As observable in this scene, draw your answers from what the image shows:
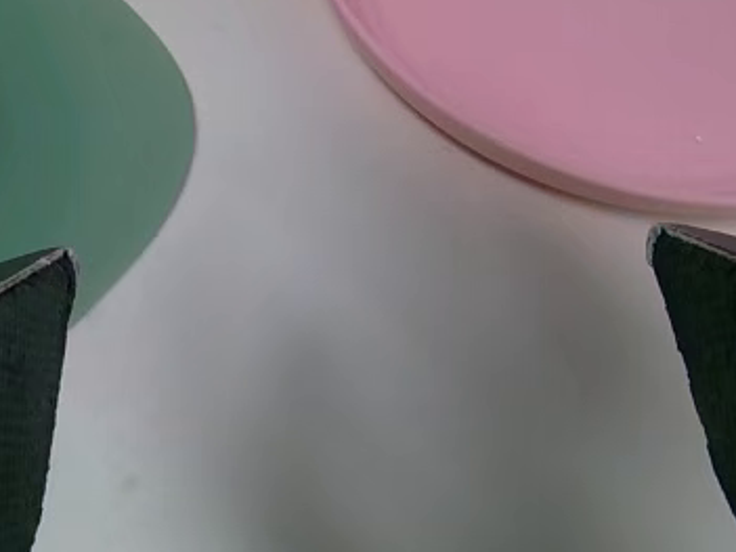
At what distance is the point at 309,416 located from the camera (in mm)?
184

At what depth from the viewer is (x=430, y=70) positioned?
9.32 inches

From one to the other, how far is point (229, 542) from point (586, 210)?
0.418 feet

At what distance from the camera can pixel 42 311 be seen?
8.6cm

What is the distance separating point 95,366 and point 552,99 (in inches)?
5.79

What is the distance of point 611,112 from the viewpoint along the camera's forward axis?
24.3 centimetres

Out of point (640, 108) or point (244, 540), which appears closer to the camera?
point (244, 540)

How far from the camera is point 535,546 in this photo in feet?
0.587

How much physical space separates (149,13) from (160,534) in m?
0.149

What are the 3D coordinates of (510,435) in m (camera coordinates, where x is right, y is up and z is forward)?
(0.031, -0.035, 0.191)

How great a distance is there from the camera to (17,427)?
78 millimetres

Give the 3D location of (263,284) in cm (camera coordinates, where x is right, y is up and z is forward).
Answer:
(-2.5, -0.2, 19.8)

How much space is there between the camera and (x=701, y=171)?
0.768ft

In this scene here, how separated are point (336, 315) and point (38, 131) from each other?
9.1 centimetres

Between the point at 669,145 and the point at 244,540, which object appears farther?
the point at 669,145

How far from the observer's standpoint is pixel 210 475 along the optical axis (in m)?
0.173

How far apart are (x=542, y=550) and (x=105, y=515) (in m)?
0.089

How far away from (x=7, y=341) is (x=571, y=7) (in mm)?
232

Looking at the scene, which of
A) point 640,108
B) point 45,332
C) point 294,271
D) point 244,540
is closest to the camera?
point 45,332

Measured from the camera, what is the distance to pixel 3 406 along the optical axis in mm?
75

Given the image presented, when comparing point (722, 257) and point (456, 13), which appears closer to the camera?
point (722, 257)

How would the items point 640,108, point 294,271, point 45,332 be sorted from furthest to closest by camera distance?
point 640,108
point 294,271
point 45,332

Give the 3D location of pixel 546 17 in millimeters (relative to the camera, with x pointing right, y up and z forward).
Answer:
(55, 81, 260)
